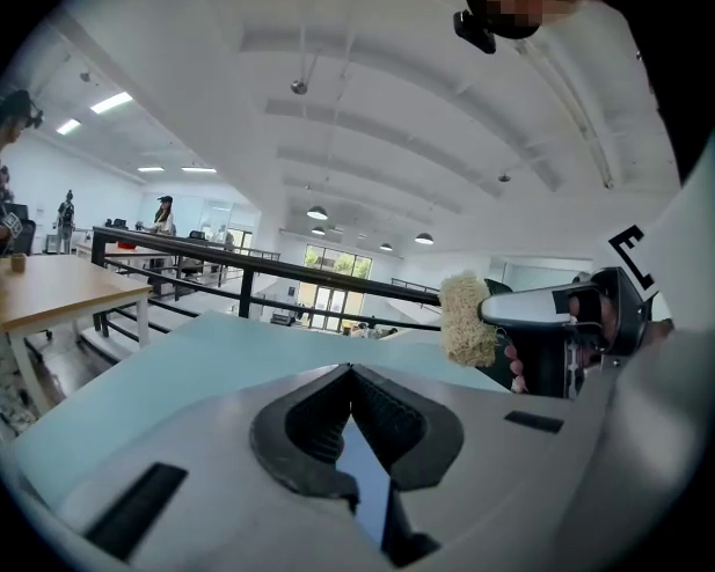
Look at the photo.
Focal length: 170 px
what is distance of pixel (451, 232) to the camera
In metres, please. 5.20 metres
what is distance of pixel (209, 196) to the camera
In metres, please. 3.83 metres
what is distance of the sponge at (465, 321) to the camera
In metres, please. 0.15 metres
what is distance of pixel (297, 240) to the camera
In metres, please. 6.50 metres
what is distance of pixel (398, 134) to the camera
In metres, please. 2.62 metres
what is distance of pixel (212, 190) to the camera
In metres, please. 3.74 metres
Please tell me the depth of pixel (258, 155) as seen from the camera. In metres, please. 3.03 metres
